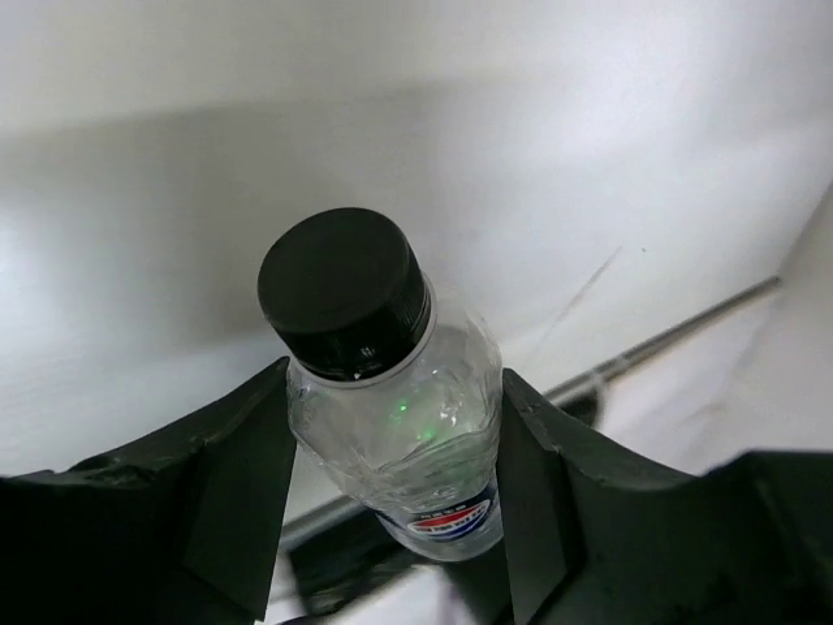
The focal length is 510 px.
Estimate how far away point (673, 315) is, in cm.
31.3
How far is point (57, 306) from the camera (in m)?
0.113
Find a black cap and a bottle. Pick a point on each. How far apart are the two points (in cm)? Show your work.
Black cap: at (342, 292), depth ≈ 9.5 cm
Bottle: at (395, 371), depth ≈ 11.1 cm
Offset across the image ≈ 1.9 cm
Depth offset = 11.1 - 9.5 = 1.6 cm
Total distance = sqrt(offset across the image^2 + depth offset^2) = sqrt(1.9^2 + 1.6^2) = 2.5 cm
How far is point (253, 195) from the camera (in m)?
0.124
